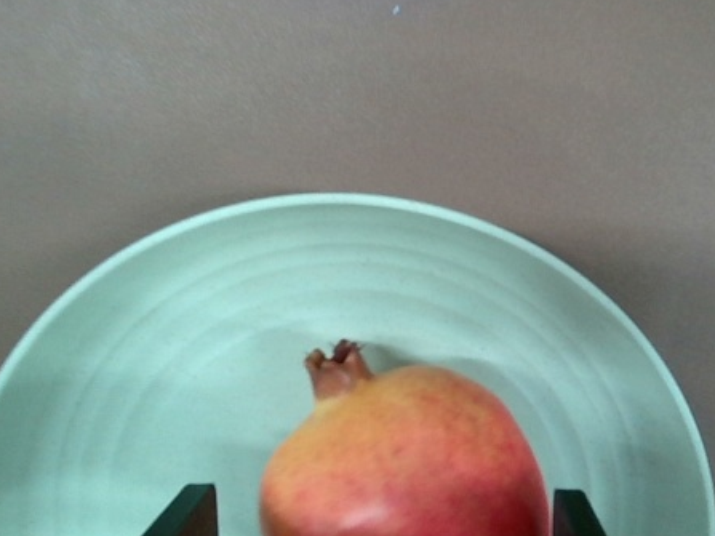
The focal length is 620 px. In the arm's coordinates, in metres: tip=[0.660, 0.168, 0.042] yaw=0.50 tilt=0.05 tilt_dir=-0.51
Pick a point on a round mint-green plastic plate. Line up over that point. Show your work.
Round mint-green plastic plate: at (159, 380)
Spot straight below the gripper: (390, 504)
Offset right in the image ≈ -0.072 m
Offset up in the image ≈ 0.025 m
Image right, in the arm's axes = (cos(yaw), sin(yaw)) = (cos(0.50), sin(0.50)) = (0.878, 0.479)
Image up, in the arm's axes = (-sin(yaw), cos(yaw)) = (-0.479, 0.878)
Move = offset right * image right + offset up * image up = -0.072 * (0.878, 0.479) + 0.025 * (-0.479, 0.878) = (-0.075, -0.013) m
Target = tip + move = (0.660, 0.168) + (-0.075, -0.013) = (0.585, 0.155) m
Length of the move = sqrt((-0.075)^2 + (-0.013)^2) = 0.076 m
Already lined up (within 0.02 m)? 0.076 >= 0.02, so no
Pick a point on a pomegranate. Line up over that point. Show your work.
Pomegranate: at (403, 500)
Spot straight below the gripper: (390, 504)
Offset right in the image ≈ 0.005 m
Offset up in the image ≈ 0.015 m
Image right, in the arm's axes = (cos(yaw), sin(yaw)) = (cos(0.50), sin(0.50)) = (0.878, 0.479)
Image up, in the arm's axes = (-sin(yaw), cos(yaw)) = (-0.479, 0.878)
Move = offset right * image right + offset up * image up = 0.005 * (0.878, 0.479) + 0.015 * (-0.479, 0.878) = (-0.003, 0.016) m
Target = tip + move = (0.660, 0.168) + (-0.003, 0.016) = (0.657, 0.184) m
Length of the move = sqrt((-0.003)^2 + 0.016^2) = 0.016 m
Already lined up (within 0.02 m)? 0.016 < 0.02, so yes
